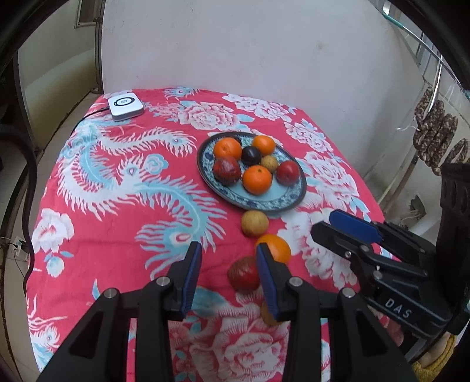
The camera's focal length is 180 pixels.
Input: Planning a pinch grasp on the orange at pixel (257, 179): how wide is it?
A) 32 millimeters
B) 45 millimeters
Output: A)
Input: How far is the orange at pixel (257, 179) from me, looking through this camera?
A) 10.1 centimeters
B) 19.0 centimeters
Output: B)
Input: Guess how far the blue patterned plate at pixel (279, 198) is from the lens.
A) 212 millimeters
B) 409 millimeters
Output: A)
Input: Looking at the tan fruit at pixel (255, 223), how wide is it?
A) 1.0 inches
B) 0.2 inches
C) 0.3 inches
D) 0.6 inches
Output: A)
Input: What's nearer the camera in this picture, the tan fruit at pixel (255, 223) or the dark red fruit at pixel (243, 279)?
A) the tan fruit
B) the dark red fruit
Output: B)
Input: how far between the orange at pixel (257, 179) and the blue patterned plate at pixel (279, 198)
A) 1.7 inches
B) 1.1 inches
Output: A)
